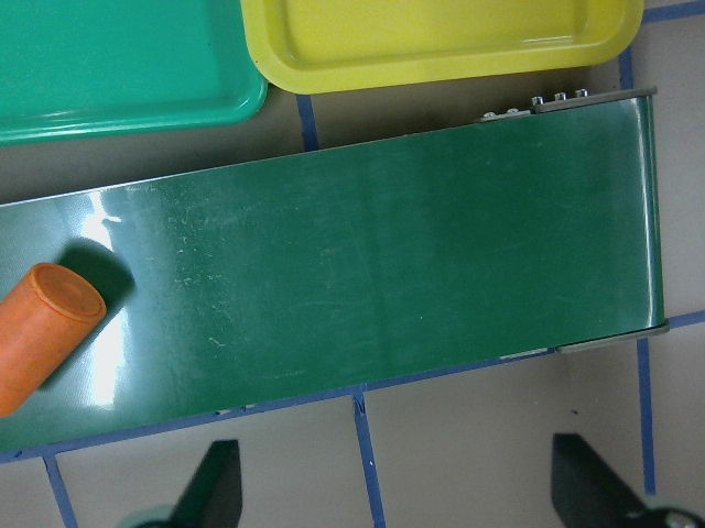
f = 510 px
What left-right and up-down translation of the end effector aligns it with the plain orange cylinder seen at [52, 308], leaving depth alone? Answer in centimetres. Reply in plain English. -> Slide 17.8 centimeters to the left and 2.0 centimeters up.
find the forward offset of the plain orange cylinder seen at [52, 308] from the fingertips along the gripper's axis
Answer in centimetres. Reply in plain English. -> 12.2 centimeters or so.
